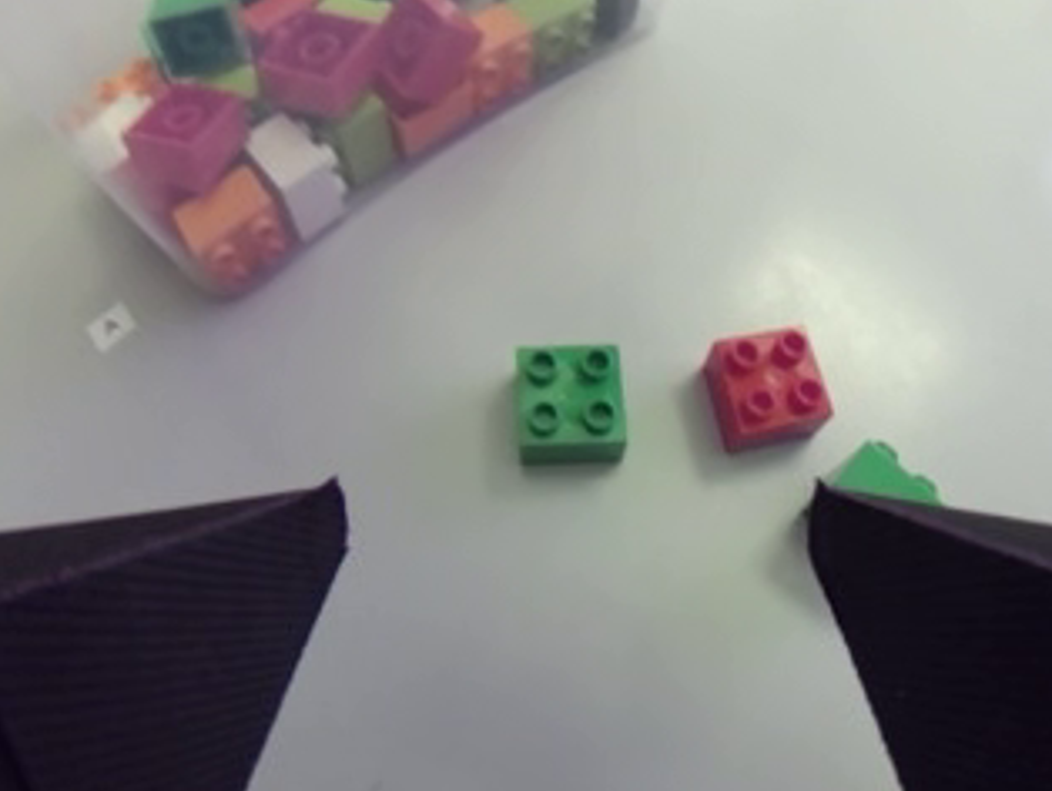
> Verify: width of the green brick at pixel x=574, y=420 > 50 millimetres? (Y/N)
N
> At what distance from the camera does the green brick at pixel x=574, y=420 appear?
8.6 inches
